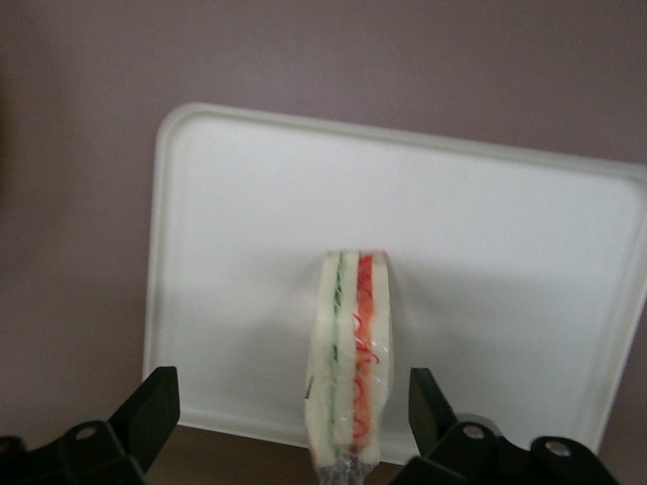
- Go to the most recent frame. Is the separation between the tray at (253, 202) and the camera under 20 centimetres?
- no
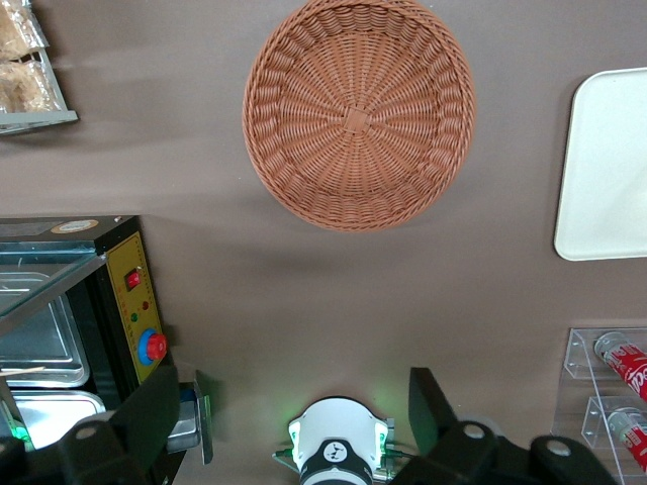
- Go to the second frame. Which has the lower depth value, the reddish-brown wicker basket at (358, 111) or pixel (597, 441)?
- the reddish-brown wicker basket at (358, 111)
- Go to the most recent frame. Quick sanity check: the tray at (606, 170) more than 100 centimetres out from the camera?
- no
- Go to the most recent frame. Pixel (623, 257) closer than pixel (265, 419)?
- yes
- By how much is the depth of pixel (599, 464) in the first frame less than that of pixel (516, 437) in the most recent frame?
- 65.2 centimetres
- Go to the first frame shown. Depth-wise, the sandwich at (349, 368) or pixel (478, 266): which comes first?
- the sandwich at (349, 368)
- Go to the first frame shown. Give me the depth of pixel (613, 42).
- 26.6 centimetres
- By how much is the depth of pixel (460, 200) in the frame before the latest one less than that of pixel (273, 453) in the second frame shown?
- 50.4 centimetres
